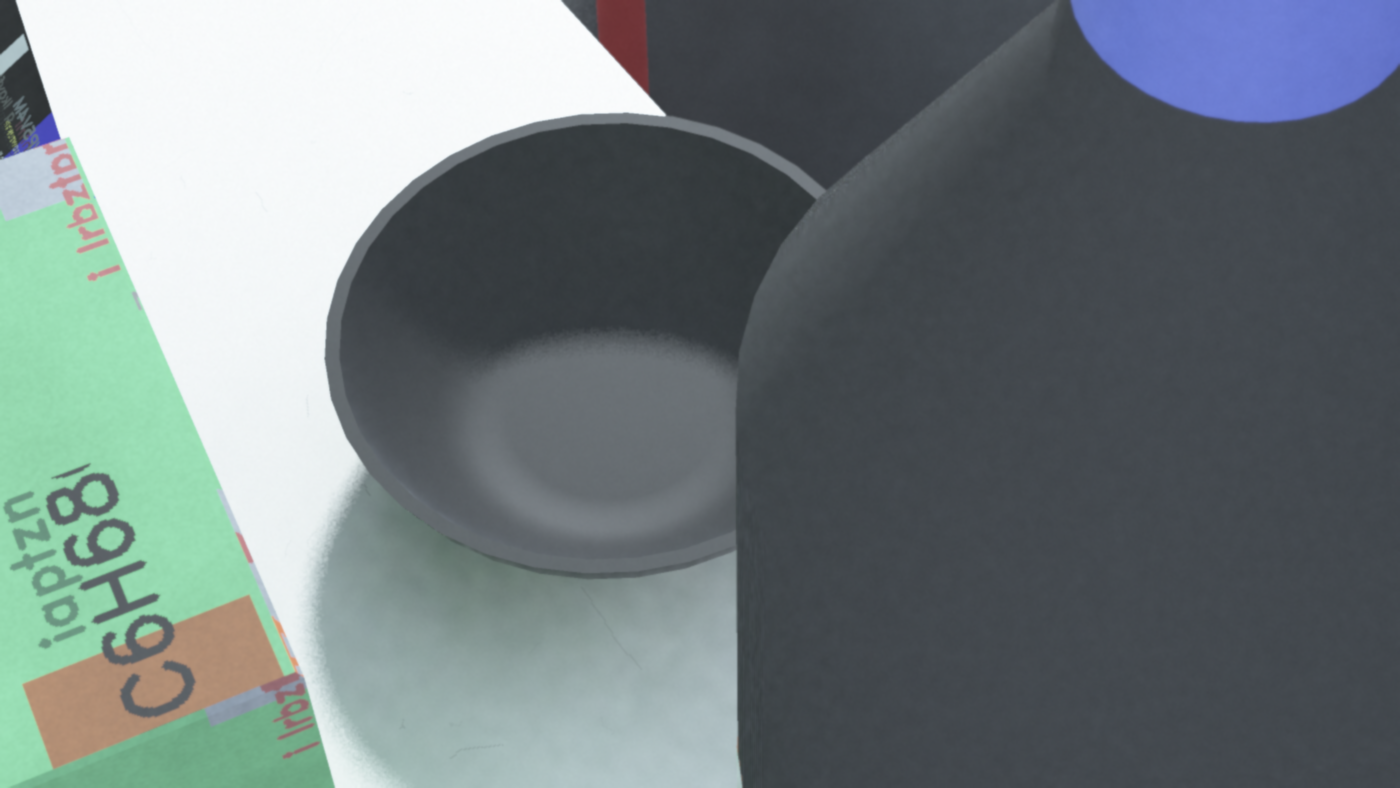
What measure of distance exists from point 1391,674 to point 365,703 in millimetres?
301

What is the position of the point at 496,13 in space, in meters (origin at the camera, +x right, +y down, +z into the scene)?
(-0.047, -0.089, 0.630)

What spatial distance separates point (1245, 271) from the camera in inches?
9.27

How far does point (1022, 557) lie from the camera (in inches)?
10.00

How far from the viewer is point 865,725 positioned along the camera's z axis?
0.28 m

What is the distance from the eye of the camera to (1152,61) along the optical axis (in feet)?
0.73

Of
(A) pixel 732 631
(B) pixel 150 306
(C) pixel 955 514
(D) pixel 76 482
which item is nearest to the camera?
(C) pixel 955 514

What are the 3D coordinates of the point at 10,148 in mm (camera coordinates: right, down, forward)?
(-110, -39, 431)

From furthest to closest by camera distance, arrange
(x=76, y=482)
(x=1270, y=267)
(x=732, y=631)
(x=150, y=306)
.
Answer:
(x=150, y=306) > (x=732, y=631) > (x=76, y=482) > (x=1270, y=267)

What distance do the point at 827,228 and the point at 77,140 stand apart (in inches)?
14.42

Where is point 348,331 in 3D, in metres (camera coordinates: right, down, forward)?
(-0.071, -0.013, 0.543)

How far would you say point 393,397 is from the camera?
550 mm

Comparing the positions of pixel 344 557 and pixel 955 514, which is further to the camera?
pixel 344 557

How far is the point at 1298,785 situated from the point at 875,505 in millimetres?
50

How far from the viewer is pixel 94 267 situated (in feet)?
1.21

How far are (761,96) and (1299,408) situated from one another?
1413 millimetres

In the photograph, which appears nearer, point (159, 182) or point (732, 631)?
point (732, 631)

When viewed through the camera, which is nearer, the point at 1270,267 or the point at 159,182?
the point at 1270,267

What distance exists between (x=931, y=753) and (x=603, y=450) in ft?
0.94

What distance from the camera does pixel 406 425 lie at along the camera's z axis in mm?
548

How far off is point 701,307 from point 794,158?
105.0 centimetres

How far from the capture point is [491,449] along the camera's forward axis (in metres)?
0.56

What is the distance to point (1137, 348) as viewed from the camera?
0.24m
